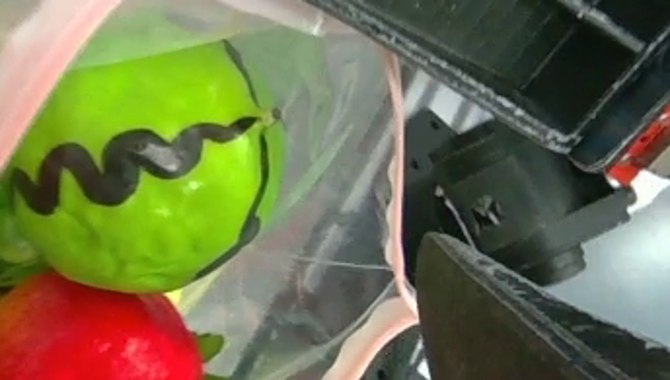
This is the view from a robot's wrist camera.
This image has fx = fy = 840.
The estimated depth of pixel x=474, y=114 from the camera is 0.627 metres.
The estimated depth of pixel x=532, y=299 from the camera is 0.118 metres.
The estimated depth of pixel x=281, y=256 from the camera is 0.502 metres.
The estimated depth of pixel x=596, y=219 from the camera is 0.437 metres.
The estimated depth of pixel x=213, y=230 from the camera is 0.216 metres.
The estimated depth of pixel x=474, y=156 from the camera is 0.442 metres.
